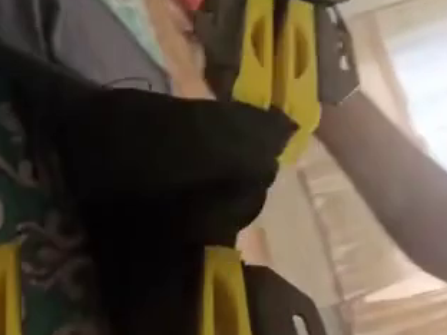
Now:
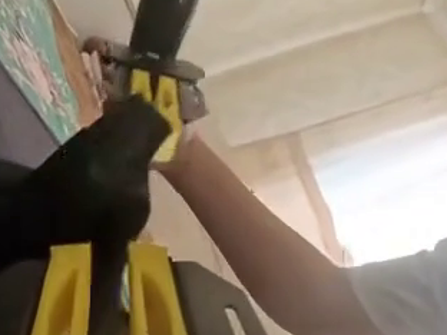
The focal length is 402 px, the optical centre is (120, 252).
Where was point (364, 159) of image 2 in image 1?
[442, 43]
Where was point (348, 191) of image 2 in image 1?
[427, 77]
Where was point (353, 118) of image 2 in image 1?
out of view
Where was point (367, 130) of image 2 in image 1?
[445, 12]
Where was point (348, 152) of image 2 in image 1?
[426, 34]
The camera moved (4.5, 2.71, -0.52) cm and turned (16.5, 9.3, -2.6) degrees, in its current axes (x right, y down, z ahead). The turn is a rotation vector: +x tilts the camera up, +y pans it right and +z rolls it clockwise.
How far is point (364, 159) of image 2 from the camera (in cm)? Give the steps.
Match in image 1: (442, 43)
Lens distortion: too large to triangulate
Depth: about 241.4 cm
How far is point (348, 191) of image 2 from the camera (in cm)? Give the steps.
Match in image 1: (427, 77)
Lens distortion: too large to triangulate
Depth: about 241.9 cm
